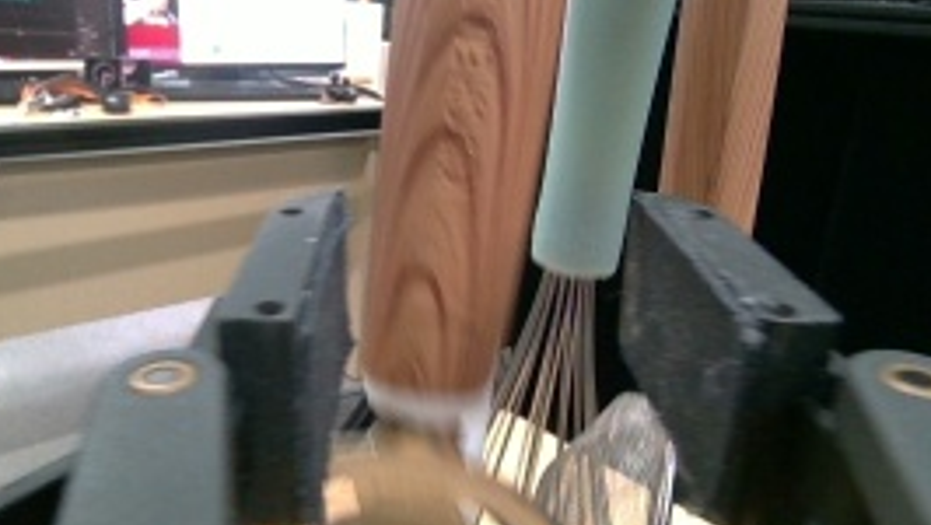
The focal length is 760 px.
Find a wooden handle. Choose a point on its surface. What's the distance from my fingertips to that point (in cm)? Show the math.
Where the fingertips would meet: at (481, 255), depth ≈ 11.2 cm
Wooden handle: at (729, 40), depth ≈ 14.0 cm
Forward = object depth - fingertip depth = 14.0 - 11.2 = 2.8 cm
Right of the fingertips ≈ 4.9 cm
Down from the fingertips ≈ -3.9 cm
Total distance = √(forward² + right² + down²) = √(2.8² + 4.9² + (-3.9)²) = 6.9 cm
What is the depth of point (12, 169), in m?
1.364
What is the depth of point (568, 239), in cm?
18.3
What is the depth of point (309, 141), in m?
1.816
